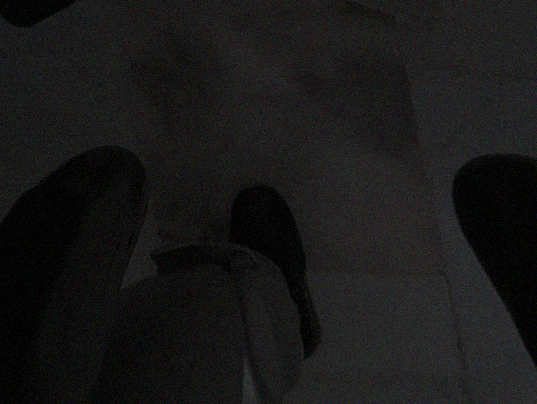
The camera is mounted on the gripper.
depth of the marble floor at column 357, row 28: 24.2 in
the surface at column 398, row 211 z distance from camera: 24.7 in
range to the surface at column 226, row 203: 25.0 in
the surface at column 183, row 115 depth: 24.8 in
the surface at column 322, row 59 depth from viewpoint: 24.4 in
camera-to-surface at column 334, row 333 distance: 25.4 in
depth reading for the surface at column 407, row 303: 25.1 in
